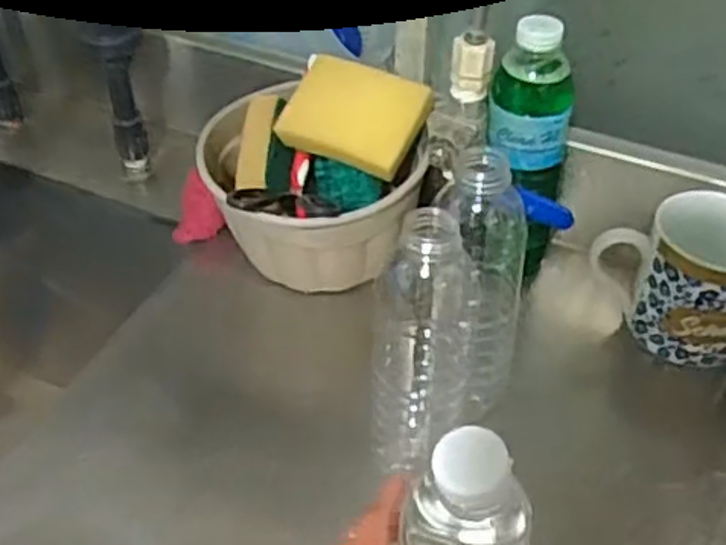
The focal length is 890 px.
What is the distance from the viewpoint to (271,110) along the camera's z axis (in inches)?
27.77

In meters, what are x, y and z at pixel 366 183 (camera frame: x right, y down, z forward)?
(0.002, -0.069, 0.694)

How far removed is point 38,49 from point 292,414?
48.4 cm

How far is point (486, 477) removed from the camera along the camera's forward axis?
0.362 metres

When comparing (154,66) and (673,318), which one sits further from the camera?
(154,66)

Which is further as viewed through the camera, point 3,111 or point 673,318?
point 3,111

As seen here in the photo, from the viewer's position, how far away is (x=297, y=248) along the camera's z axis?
0.688 meters

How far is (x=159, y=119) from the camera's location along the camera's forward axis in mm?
876

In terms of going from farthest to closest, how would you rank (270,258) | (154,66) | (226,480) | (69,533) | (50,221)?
(50,221), (154,66), (270,258), (226,480), (69,533)

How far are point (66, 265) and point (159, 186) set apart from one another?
0.256 m

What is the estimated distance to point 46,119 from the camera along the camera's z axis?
90.5 cm

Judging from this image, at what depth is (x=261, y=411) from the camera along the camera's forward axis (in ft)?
2.214

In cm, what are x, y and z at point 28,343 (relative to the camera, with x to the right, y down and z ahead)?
(-42.2, 8.9, 112.4)

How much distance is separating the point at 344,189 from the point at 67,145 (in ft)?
1.158

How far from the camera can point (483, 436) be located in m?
0.365

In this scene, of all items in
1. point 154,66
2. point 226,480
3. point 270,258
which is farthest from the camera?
point 154,66

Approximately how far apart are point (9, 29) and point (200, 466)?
21.12 inches

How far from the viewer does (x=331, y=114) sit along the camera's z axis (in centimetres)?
69.5

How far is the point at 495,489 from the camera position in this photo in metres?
0.361

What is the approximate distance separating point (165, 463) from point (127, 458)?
2.6cm

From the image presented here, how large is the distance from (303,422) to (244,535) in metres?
0.109

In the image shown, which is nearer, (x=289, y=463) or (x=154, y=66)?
(x=289, y=463)

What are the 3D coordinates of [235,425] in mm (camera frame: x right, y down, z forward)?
(-93, 112, 651)
